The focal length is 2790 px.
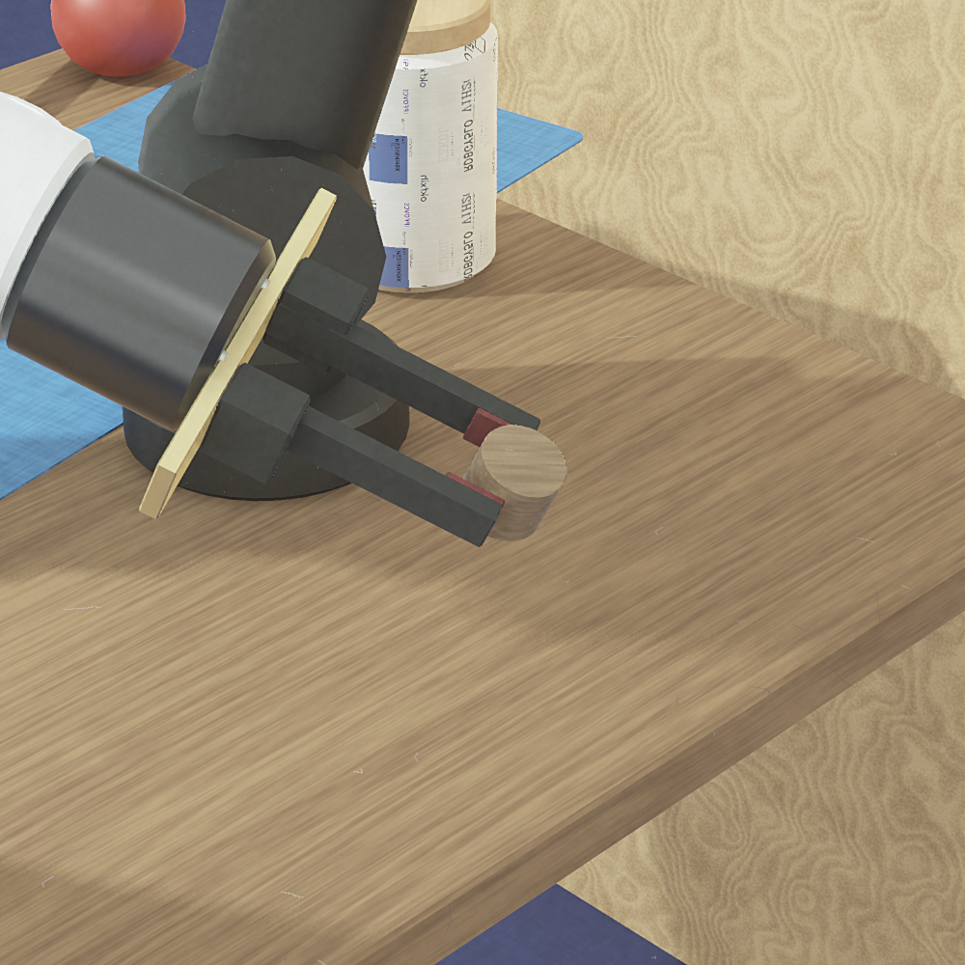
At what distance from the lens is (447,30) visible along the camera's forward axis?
135.5 centimetres

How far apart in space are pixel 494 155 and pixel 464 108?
0.153 ft

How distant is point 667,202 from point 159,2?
1.290 feet

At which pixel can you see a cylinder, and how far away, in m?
[518, 478], 0.812 m

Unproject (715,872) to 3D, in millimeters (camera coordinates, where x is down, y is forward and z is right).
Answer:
(291, 2079, 174)

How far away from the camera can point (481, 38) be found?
1378 mm

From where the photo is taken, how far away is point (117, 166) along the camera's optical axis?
2.658 ft

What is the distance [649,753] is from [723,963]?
3.461 ft

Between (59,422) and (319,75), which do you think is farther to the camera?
(59,422)

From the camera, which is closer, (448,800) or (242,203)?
(448,800)

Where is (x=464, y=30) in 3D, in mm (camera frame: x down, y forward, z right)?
(-221, 1362, -9)

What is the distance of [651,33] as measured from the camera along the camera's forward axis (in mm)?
1801

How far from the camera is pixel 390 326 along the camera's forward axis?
4.589 feet

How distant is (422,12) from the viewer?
136.7 cm

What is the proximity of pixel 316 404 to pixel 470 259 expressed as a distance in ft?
0.646

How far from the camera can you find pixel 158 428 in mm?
1249

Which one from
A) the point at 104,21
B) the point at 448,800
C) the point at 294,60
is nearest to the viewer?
the point at 448,800

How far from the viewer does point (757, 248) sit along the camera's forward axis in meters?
1.806
